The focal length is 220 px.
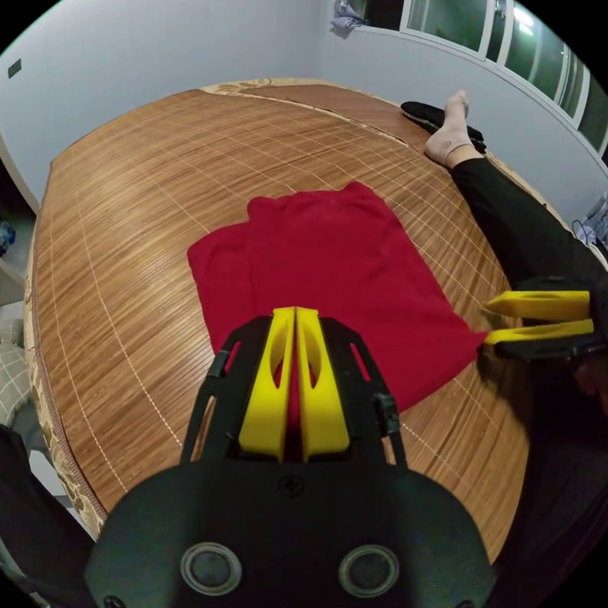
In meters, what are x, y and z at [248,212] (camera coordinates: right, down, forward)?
(-0.093, -0.157, 0.350)

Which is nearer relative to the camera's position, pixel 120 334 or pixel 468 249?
pixel 120 334

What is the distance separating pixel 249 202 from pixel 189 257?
15.5 centimetres

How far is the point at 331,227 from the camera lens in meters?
0.34

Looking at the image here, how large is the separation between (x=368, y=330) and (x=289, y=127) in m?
0.73

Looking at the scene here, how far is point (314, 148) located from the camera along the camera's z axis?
1.730 feet

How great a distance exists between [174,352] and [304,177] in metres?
0.43

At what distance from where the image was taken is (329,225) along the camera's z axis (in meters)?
0.34

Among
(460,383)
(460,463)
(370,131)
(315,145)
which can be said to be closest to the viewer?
(460,463)

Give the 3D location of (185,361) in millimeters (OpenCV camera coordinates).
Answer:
(-139, 66, 227)

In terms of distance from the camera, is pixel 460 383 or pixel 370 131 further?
pixel 370 131

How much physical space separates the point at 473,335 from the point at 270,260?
324mm

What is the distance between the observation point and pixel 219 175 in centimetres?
42.2

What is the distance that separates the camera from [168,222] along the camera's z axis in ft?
1.10

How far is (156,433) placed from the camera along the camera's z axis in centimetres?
18.0

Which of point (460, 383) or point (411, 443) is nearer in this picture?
point (411, 443)

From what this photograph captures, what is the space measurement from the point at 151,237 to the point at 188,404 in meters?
0.29

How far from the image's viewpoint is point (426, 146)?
2.138ft

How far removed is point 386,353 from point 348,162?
0.50 m

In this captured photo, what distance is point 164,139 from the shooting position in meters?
0.55

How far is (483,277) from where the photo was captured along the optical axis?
0.37 meters

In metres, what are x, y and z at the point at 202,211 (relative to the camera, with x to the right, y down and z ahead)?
(-0.184, -0.172, 0.356)

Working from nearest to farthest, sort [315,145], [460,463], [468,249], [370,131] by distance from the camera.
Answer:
1. [460,463]
2. [468,249]
3. [315,145]
4. [370,131]
